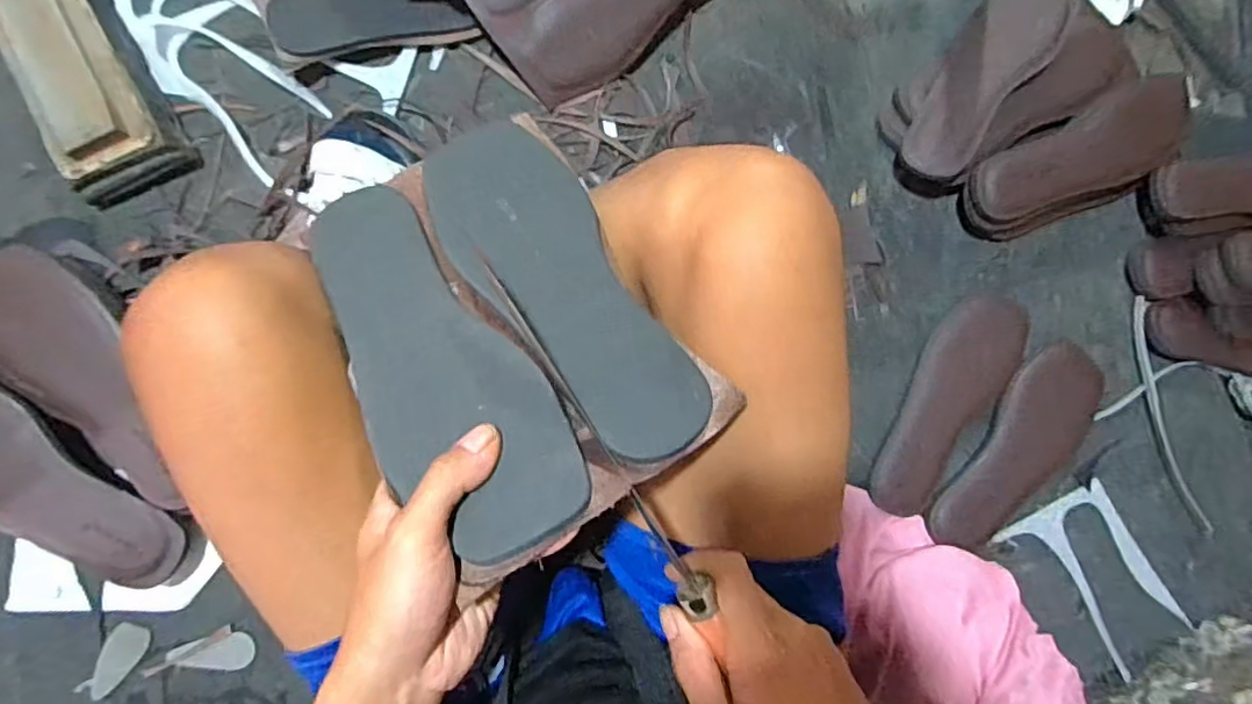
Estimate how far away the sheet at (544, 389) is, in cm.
35.1
